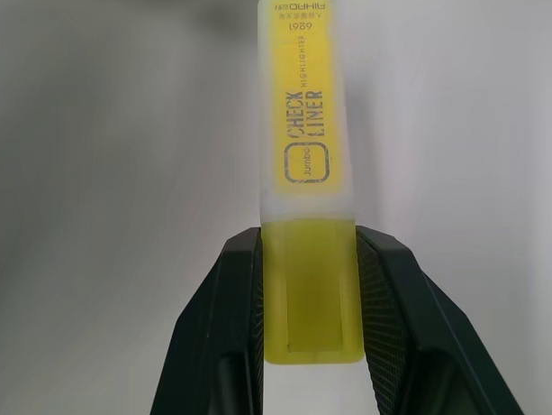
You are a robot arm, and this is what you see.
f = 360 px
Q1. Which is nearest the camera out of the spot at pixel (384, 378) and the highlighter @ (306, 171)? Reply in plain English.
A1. From the camera's viewpoint, the closer of the spot at pixel (384, 378) and the highlighter @ (306, 171) is the spot at pixel (384, 378).

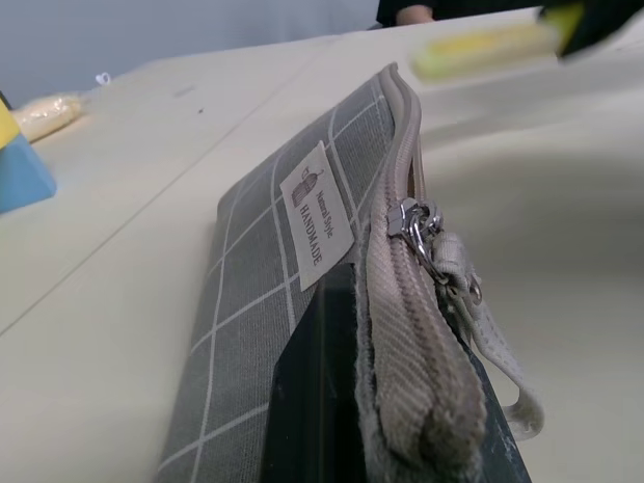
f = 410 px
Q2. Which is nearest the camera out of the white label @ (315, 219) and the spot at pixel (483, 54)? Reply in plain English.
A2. From the camera's viewpoint, the closer of the white label @ (315, 219) and the spot at pixel (483, 54) is the white label @ (315, 219).

